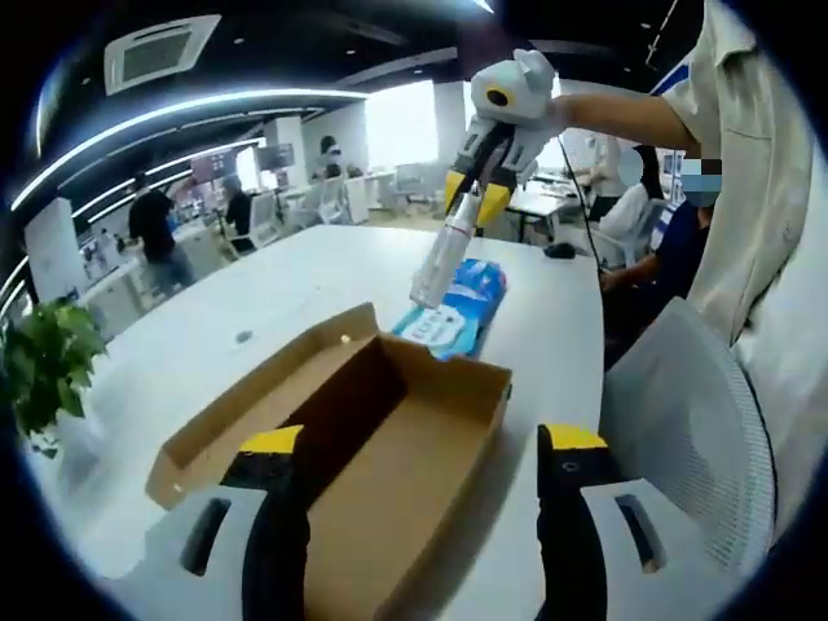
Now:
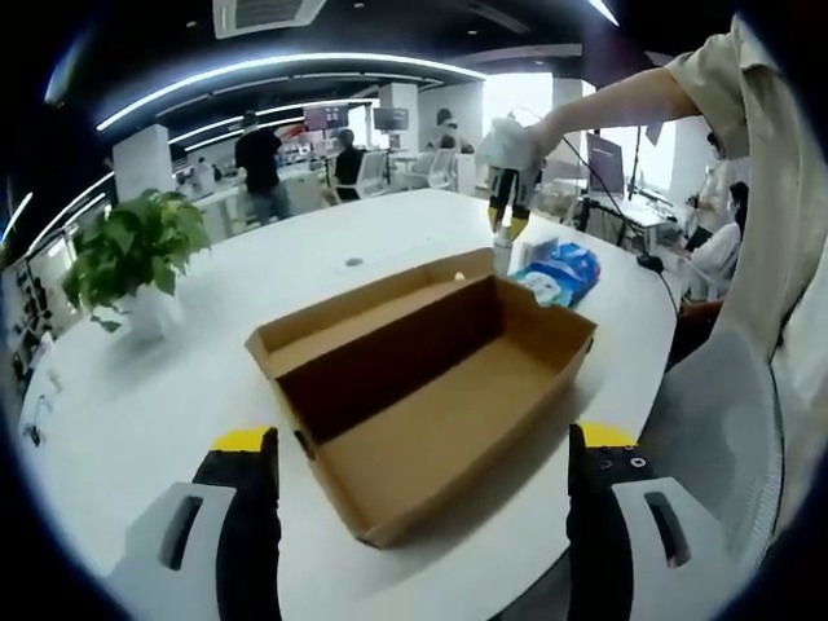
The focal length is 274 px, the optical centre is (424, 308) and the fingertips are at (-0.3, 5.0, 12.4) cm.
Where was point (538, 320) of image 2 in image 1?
[442, 375]
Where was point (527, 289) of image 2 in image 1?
[418, 344]
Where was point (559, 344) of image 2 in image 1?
[475, 397]
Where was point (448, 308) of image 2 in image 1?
[339, 383]
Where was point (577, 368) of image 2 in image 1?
[502, 415]
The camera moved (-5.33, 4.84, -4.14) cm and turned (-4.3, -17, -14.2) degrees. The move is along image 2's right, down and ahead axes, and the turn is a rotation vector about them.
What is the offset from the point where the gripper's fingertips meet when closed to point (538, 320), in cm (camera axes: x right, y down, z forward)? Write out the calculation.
In image 1: (442, 375)
Lens distortion: small
Corrected for the turn = (442, 375) rotated by (4.3, 17, 14.2) degrees = (510, 370)
Parallax in y = 370 - 320 = 50 px
Pixels from centre = 370 - 308 = 62 px
Depth = (focal length * move down - pixels from centre * move ahead) / parallax = (274 * 4.84 - 62 * (-4.14)) / 50 = (1326.16 - (-256.68)) / 50 = 1582.84 / 50 = 31.7 cm
Right of the camera: about 14.2 cm
Down from the camera: about 1.5 cm
From the fingertips = (right, down, depth) - fingertips = (14.2, 1.5, 31.7) - (-0.3, 5.0, 12.4) = (14.5, -3.5, 19.3) cm
Between the fingers? no
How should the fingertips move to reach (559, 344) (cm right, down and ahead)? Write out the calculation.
In image 1: (475, 397)
Lens distortion: small
Corrected for the turn = (475, 397) rotated by (4.3, 17, 14.2) degrees = (540, 403)
Parallax in y = 403 - 344 = 59 px
Pixels from centre = 403 - 308 = 95 px
Depth = (focal length * move down - pixels from centre * move ahead) / parallax = (274 * 4.84 - 95 * (-4.14)) / 59 = (1326.16 - (-393.3)) / 59 = 1719.46 / 59 = 29.1 cm
Right of the camera: about 15.8 cm
Down from the camera: about 4.3 cm
From the fingertips = (right, down, depth) - fingertips = (15.8, 4.3, 29.1) - (-0.3, 5.0, 12.4) = (16.1, -0.7, 16.7) cm
Between the fingers? no
